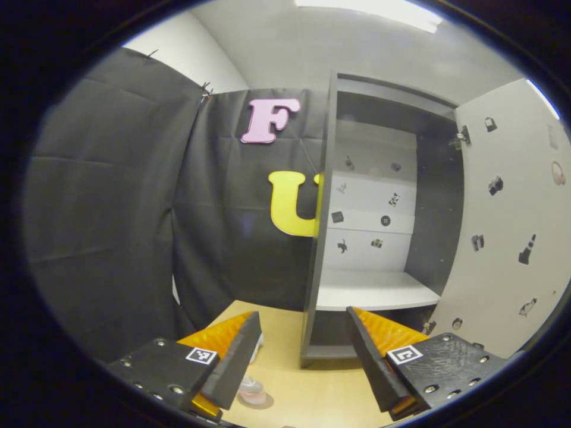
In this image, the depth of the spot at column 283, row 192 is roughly eighty-four centimetres.
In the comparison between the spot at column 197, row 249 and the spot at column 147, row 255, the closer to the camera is the spot at column 147, row 255.
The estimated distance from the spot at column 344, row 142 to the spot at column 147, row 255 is one hundred three centimetres.
